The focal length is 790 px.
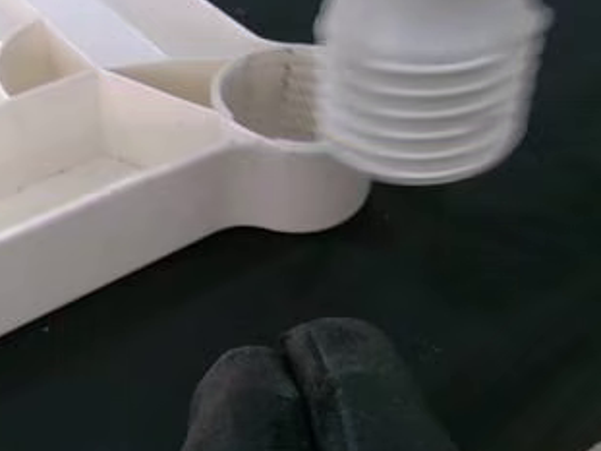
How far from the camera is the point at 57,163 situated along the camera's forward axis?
0.815 ft

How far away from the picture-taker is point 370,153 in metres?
0.201

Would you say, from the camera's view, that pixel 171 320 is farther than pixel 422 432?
Yes

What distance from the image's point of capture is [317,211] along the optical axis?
0.236 m

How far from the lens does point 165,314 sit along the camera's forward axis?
0.709 feet

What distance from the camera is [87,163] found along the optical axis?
0.255 metres

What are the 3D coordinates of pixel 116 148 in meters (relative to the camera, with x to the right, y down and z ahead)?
(-0.059, -0.025, 0.255)

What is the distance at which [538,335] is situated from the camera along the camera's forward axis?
222mm

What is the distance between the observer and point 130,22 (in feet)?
1.030

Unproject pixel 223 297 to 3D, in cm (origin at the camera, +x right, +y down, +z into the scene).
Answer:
(-2.2, 2.0, 22.1)

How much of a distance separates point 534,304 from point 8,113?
0.161m

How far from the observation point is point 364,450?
68 millimetres

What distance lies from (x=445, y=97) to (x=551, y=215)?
90mm

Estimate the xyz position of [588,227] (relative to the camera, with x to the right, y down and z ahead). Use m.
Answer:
(0.089, 0.001, 0.253)

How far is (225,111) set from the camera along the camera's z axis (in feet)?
0.745

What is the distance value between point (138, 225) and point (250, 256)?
38 millimetres

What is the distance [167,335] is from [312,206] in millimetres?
58

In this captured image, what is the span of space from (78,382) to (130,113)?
0.288 feet

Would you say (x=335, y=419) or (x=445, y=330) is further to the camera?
(x=445, y=330)

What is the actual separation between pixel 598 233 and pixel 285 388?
19.7cm
